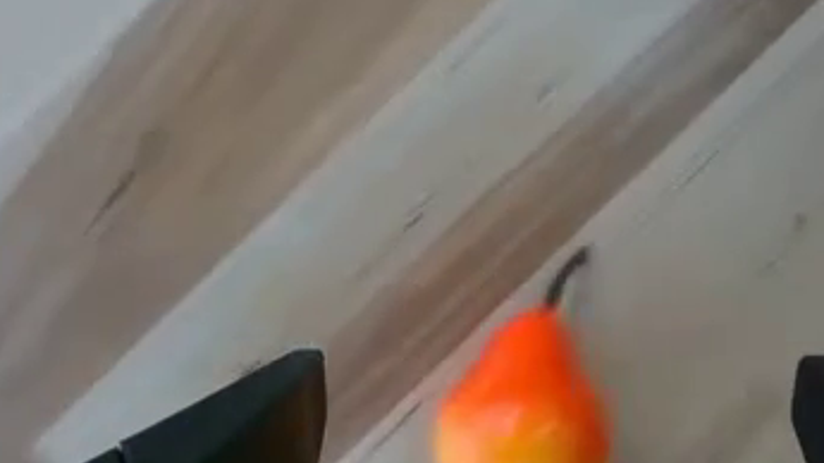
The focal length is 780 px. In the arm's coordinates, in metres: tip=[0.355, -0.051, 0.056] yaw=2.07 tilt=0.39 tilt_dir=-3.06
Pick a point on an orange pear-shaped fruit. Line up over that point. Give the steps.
Orange pear-shaped fruit: at (519, 437)
Going straight down, the gripper lands at: (524, 374)
Offset right in the image ≈ -0.002 m
Offset up in the image ≈ -0.010 m
Image right, in the arm's axes = (cos(yaw), sin(yaw)) = (cos(2.07), sin(2.07)) = (-0.479, 0.878)
Image up, in the arm's axes = (-sin(yaw), cos(yaw)) = (-0.878, -0.479)
Move = offset right × image right + offset up × image up = -0.002 × (-0.479, 0.878) + (-0.010) × (-0.878, -0.479) = (0.010, 0.003) m
Target = tip + move = (0.355, -0.051) + (0.010, 0.003) = (0.365, -0.048) m
Distance to move = √(0.010² + 0.003²) = 0.010 m
Lined up to begin with (within 0.02 m)? 0.010 < 0.02, so yes
